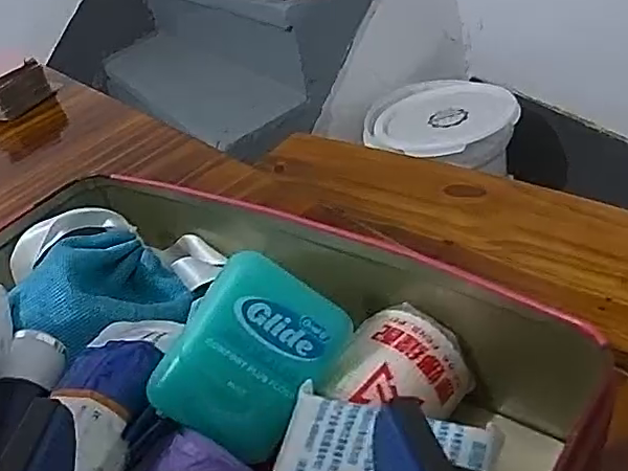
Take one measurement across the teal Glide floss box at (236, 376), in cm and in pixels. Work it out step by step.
Physical size ≈ 4.8 cm
Opposite edges: (200, 431), (300, 280)
Apparent size = √((300 - 200)² + (431 - 280)²) = 181 px
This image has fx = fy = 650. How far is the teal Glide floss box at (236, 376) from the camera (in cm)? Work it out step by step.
Depth = focal length · physical size / apparent size = 650 · 4.8 / 181 = 17.2 cm
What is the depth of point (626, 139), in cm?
103.4
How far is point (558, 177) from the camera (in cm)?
124.1
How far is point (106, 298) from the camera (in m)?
0.232
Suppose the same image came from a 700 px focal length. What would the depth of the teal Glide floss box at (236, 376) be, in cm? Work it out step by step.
Depth = focal length · physical size / apparent size = 700 · 4.8 / 181 = 18.6 cm
